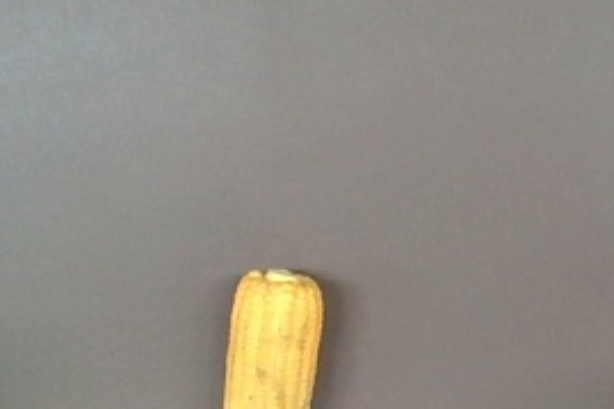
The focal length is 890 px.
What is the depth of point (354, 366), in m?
0.536
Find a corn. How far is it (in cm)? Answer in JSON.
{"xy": [279, 305], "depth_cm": 48.5}
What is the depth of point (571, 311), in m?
0.526
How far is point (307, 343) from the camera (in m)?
0.494
